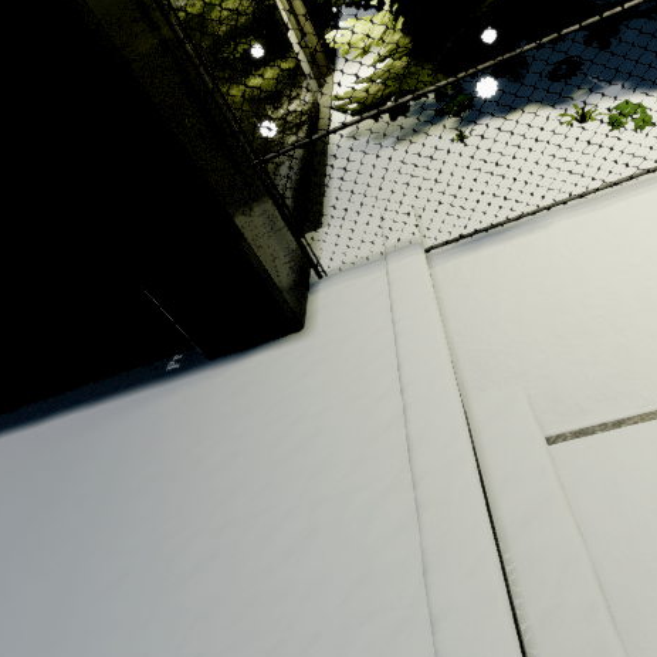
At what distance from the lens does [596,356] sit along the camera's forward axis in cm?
281

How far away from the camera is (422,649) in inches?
83.2

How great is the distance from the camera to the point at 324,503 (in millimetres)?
2791

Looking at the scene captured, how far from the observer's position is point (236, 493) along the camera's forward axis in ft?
10.3

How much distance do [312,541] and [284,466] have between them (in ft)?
1.84

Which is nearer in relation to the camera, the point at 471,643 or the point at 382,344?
the point at 471,643

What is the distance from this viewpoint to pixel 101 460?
13.1 ft

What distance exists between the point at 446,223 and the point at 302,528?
9.99 ft

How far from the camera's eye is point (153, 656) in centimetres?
267

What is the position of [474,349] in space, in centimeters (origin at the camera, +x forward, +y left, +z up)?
(320, -106, -14)

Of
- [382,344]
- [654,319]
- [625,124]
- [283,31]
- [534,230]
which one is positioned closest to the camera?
[654,319]

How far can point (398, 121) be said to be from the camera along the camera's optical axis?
6.87 meters

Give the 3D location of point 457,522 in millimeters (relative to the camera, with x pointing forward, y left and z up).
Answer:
(2339, -655, -956)

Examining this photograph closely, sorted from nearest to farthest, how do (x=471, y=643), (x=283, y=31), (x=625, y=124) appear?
(x=471, y=643)
(x=625, y=124)
(x=283, y=31)

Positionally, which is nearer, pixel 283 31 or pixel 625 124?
pixel 625 124

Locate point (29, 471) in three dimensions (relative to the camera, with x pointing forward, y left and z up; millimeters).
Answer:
(4306, 2538, -1191)

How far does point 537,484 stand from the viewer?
8.18 ft

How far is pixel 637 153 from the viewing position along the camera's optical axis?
386 cm

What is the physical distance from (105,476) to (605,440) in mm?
3555

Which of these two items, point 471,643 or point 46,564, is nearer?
point 471,643

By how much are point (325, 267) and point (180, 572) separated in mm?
2722

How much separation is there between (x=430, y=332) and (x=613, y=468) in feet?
4.49

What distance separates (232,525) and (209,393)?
125 cm
